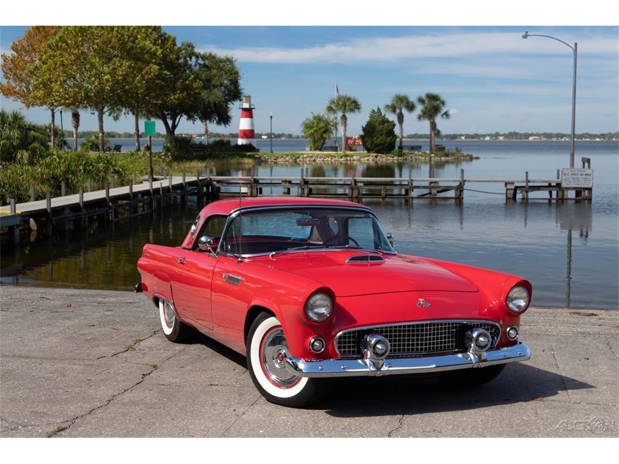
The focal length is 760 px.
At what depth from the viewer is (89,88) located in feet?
176

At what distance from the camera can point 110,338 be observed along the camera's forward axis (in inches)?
319

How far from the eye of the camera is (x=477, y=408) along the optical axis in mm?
5773

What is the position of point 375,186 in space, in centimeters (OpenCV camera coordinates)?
(391, -269, 4450)

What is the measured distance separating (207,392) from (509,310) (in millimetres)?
2528

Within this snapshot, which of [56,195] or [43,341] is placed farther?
[56,195]

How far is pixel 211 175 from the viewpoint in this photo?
60.7 meters

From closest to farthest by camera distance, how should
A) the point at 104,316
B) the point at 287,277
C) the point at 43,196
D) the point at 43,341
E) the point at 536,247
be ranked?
1. the point at 287,277
2. the point at 43,341
3. the point at 104,316
4. the point at 536,247
5. the point at 43,196

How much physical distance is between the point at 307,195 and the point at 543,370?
37237 mm

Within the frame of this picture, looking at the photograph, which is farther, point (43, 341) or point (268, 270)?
point (43, 341)

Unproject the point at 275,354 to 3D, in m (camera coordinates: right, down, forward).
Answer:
(-0.26, 0.95, 5.86)

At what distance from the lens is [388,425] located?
5.30 metres

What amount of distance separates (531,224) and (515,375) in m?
25.7

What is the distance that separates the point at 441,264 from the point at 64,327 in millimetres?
4334

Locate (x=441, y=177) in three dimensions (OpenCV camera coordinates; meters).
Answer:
(11.02, -4.53, 63.06)

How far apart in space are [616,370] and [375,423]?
290 cm

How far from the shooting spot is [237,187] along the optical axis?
48781 mm

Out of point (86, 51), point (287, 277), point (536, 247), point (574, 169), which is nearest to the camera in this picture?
point (287, 277)

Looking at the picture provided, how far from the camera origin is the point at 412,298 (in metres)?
5.74

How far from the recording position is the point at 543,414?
562cm

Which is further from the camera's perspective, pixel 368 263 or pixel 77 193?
pixel 77 193

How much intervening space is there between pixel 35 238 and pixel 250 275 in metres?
20.5

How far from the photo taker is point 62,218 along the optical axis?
1033 inches
